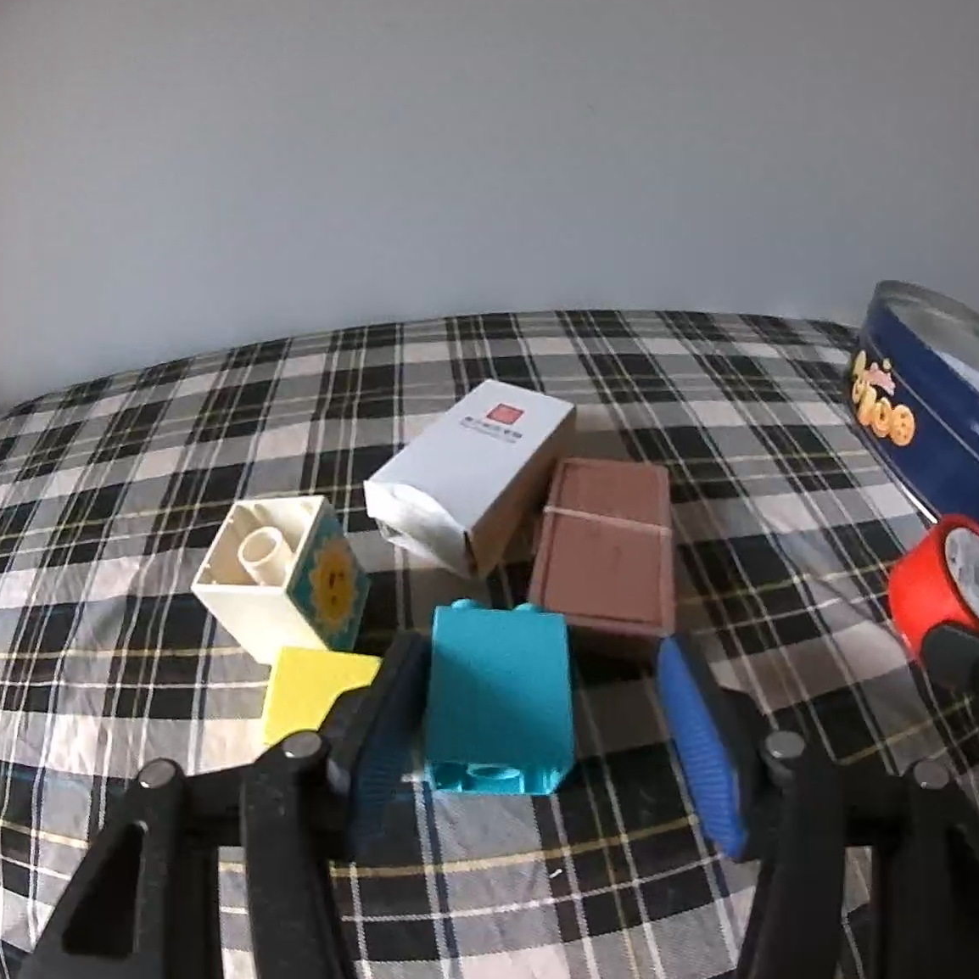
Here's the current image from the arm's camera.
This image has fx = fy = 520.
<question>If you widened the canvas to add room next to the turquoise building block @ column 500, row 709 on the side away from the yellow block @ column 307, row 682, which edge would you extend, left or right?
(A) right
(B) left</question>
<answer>A</answer>
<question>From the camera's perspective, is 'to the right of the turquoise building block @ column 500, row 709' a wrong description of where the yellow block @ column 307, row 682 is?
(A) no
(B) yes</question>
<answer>B</answer>
